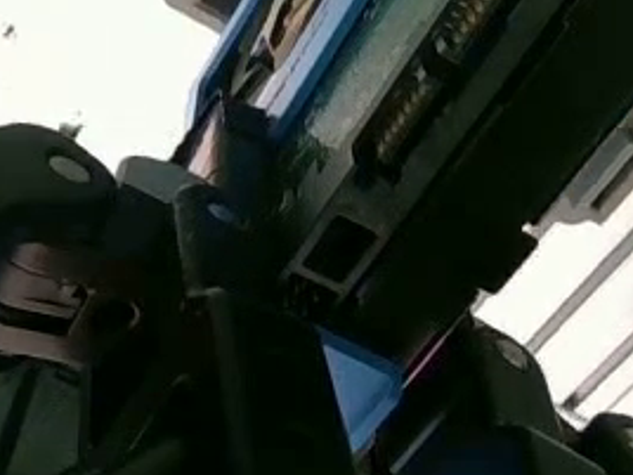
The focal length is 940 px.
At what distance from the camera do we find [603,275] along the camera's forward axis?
1.445 ft

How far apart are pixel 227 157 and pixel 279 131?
1.3 cm

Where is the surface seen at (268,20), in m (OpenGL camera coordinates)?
(-0.010, 0.044, -0.192)

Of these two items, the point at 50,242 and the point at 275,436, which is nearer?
the point at 275,436

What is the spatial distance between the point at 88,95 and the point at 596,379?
280 mm

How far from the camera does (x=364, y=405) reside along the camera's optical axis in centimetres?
12.6

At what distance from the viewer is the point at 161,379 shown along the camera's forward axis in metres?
0.100

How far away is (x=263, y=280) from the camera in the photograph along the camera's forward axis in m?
0.115

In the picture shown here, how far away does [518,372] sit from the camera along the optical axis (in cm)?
12.9

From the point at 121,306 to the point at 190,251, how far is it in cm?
1.2

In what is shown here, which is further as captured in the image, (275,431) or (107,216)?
(107,216)

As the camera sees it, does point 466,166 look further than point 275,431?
Yes

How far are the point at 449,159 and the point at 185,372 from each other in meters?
0.040

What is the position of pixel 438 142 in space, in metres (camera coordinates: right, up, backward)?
(0.014, 0.011, -0.112)

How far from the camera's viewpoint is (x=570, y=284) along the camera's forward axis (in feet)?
1.451

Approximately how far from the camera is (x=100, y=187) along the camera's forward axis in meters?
0.112

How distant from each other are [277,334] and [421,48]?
0.124ft

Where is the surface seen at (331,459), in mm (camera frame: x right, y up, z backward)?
(1, -20, -85)

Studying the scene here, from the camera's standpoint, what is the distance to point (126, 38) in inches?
14.76

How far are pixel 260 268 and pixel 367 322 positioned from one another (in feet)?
0.054

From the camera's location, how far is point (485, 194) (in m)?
0.114
